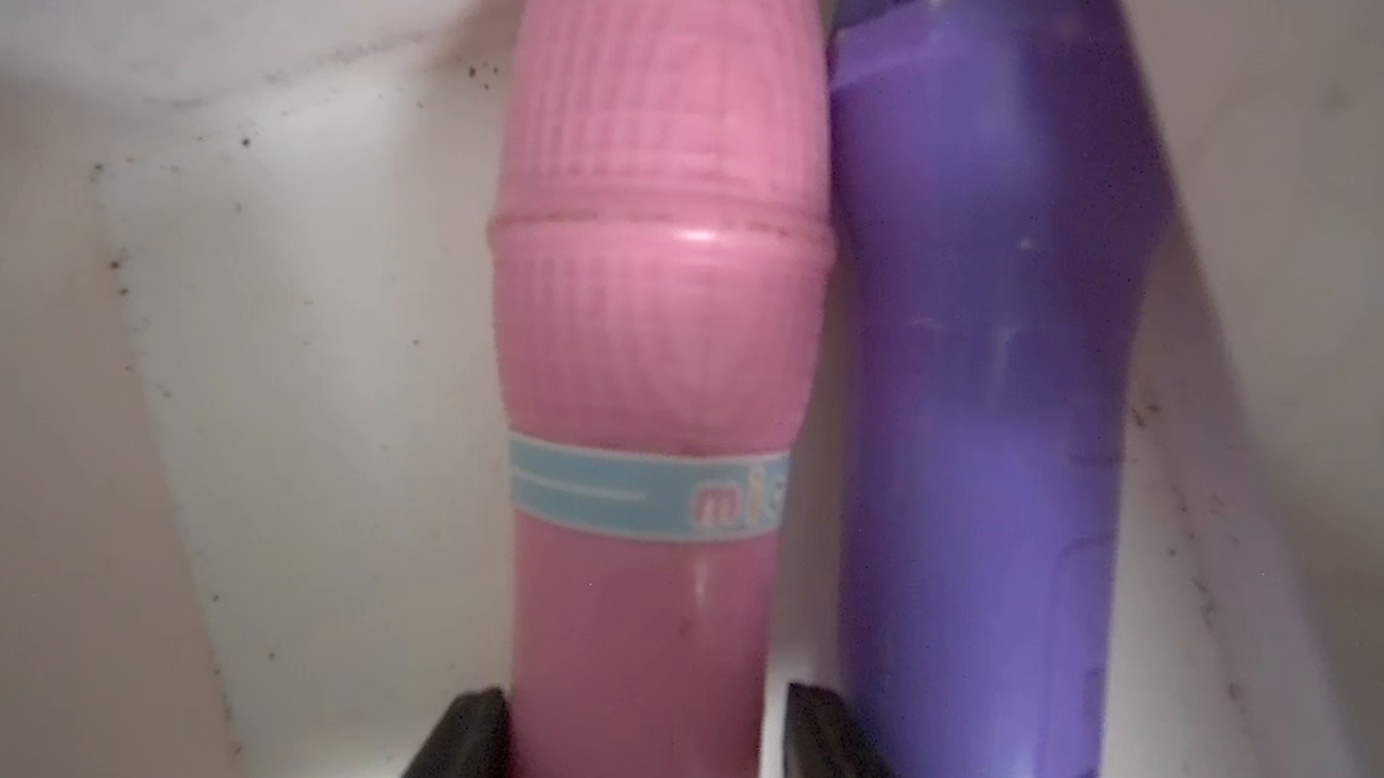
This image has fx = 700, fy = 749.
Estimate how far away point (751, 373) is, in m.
0.075
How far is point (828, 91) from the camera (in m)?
0.084
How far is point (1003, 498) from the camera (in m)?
0.076
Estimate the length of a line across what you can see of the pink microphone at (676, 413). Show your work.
True size ≈ 3.5 cm
Edges: (505, 413), (806, 413)
Apparent size = 806 - 505 = 301 px
